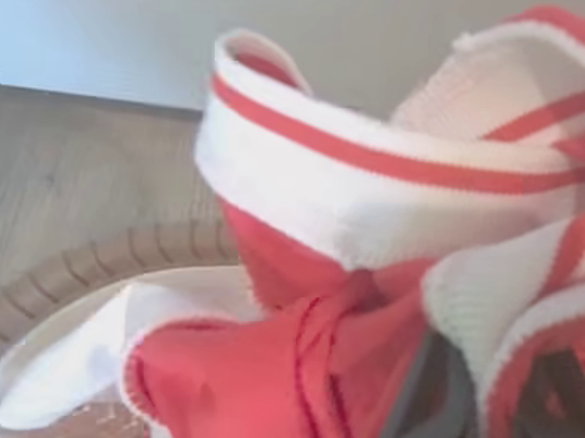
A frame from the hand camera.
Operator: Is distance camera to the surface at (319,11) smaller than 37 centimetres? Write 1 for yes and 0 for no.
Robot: 1
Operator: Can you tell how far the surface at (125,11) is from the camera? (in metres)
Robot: 0.289 metres.
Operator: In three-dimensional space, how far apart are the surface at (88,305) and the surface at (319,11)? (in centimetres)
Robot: 11.7 centimetres.
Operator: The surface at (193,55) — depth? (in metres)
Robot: 0.308 metres.
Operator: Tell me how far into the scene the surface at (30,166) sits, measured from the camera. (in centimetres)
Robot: 39.7 centimetres.
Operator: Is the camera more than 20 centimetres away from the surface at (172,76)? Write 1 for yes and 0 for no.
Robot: 1
